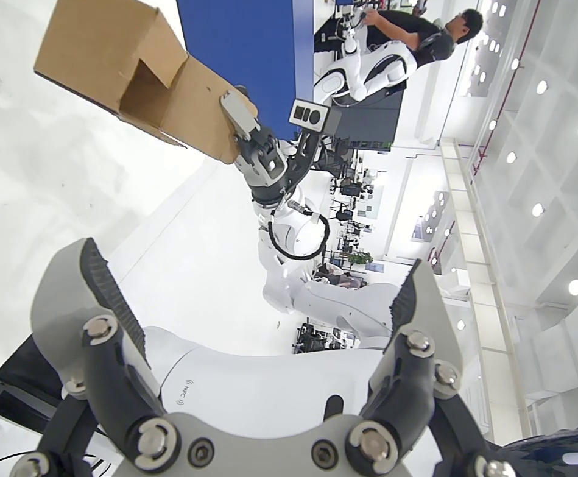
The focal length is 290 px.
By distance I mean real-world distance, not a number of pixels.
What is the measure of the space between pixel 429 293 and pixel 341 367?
0.34 metres

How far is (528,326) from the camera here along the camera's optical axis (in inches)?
220.62

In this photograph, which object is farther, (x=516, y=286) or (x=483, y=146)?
(x=483, y=146)

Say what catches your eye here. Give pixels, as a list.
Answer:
- carton (125,80)

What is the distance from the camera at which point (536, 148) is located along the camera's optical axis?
585.2 centimetres

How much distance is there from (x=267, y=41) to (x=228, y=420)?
3.419 feet

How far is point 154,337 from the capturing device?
0.51 meters

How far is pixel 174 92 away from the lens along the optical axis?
26.7 cm

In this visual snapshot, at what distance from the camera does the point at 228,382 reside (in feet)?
1.42

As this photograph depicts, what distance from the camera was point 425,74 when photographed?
22.413 feet

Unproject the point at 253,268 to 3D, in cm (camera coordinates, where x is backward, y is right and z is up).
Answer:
(-340.0, -42.1, -35.1)

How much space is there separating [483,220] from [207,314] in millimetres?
7031

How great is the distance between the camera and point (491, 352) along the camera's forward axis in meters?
5.65

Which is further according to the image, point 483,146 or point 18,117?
point 483,146

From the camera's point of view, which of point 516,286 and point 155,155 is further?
point 516,286

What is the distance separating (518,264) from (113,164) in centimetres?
744.9

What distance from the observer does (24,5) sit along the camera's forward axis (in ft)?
0.97

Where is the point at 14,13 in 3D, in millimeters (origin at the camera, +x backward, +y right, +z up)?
(-286, -310, 258)
